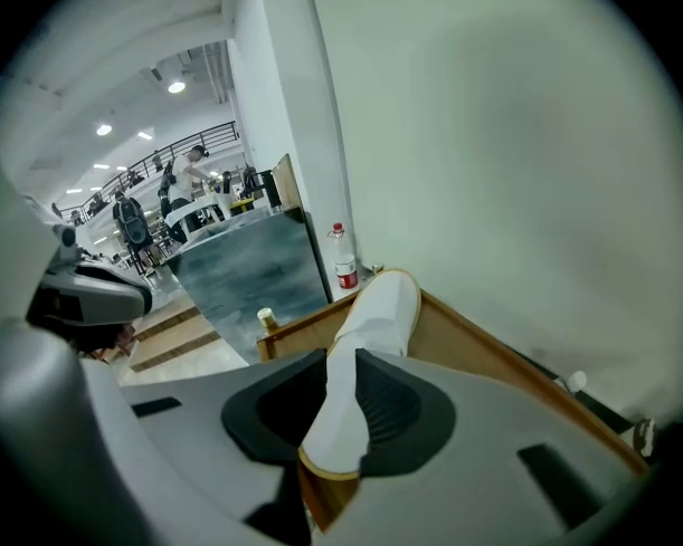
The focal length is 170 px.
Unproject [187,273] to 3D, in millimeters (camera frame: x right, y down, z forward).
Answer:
(-534, 5, 459)

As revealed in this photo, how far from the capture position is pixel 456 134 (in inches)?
8.72

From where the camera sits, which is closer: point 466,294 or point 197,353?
point 466,294

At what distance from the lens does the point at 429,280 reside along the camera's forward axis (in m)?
0.46

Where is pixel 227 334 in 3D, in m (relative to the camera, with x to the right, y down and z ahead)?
(-0.498, 0.274, 0.631)

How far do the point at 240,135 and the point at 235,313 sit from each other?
6.37 meters

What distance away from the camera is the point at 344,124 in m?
0.44

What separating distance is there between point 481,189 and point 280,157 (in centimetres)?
80.9

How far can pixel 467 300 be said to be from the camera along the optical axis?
14.49 inches

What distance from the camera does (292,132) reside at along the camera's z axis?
432 millimetres

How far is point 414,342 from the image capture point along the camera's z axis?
0.759 feet

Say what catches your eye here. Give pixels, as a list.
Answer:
- clear plastic bottle (343, 264)

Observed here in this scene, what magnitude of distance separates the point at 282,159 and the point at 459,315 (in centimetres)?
80.5

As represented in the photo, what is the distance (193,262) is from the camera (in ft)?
1.50

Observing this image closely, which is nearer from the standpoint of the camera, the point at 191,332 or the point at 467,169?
the point at 467,169

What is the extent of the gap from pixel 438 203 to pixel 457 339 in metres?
0.29

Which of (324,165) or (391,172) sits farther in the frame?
(324,165)

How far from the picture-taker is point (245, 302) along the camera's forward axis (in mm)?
612
